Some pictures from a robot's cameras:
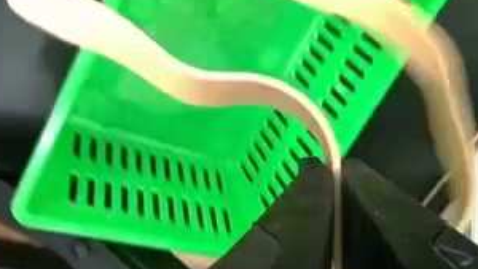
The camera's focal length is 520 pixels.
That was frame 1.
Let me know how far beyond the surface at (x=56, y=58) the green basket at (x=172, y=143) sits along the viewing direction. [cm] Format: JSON {"estimate_cm": 3.7}
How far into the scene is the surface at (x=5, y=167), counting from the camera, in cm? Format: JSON {"estimate_cm": 22.3}
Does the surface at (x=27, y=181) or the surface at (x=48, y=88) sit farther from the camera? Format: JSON {"estimate": "surface at (x=48, y=88)"}
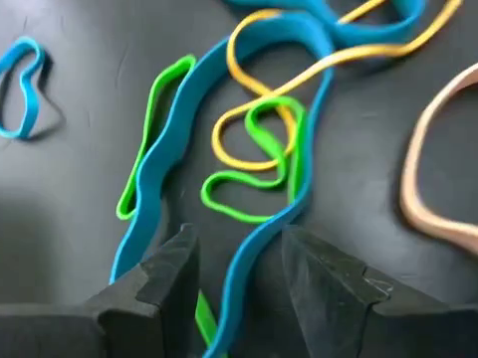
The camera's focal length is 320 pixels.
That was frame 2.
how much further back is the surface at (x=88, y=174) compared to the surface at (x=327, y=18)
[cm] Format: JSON {"estimate_cm": 2.7}
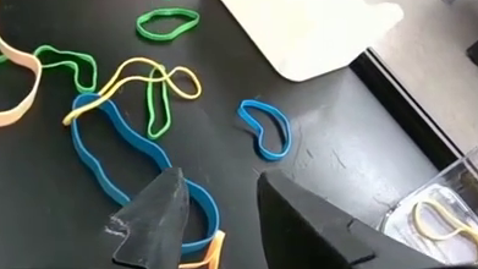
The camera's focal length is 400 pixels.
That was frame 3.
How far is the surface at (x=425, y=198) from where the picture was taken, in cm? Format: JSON {"estimate_cm": 42.3}
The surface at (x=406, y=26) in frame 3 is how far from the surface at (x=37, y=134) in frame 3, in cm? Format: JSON {"estimate_cm": 248.9}
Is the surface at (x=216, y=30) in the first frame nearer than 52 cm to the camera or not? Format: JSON {"estimate": true}
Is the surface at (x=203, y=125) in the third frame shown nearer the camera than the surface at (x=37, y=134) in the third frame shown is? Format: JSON {"estimate": false}
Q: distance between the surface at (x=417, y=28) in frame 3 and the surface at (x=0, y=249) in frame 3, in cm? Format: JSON {"estimate_cm": 261.9}
